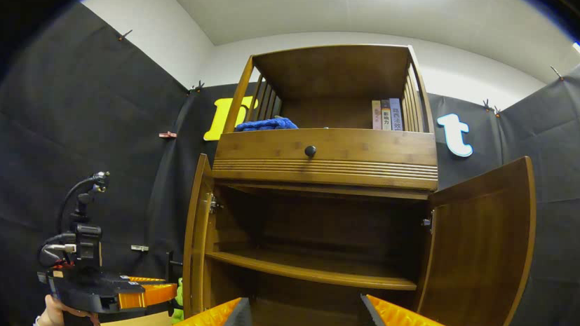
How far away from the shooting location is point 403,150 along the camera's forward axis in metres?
0.448

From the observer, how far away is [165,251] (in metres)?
0.959

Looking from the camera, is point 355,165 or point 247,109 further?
point 247,109

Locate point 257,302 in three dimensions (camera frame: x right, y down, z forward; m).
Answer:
(-0.144, 0.625, 0.733)

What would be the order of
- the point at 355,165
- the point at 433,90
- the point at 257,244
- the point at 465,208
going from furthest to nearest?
the point at 433,90 → the point at 257,244 → the point at 355,165 → the point at 465,208

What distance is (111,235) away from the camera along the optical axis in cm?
73.2

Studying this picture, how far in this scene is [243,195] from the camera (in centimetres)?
74.0

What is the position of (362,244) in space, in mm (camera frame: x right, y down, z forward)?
(258, 323, 721)

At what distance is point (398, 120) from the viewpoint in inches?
27.48

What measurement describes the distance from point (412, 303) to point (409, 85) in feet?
2.520

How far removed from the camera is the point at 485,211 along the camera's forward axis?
20.0cm

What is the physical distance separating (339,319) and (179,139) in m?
1.316

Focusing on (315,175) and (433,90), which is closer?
(315,175)

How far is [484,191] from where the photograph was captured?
0.210 meters

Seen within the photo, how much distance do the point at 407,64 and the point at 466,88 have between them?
103.6 centimetres

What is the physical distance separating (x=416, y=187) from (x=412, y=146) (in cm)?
10.7

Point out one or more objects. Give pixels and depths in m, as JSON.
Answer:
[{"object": "shoe cabinet", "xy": [329, 151], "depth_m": 0.506}]

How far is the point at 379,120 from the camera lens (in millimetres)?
735
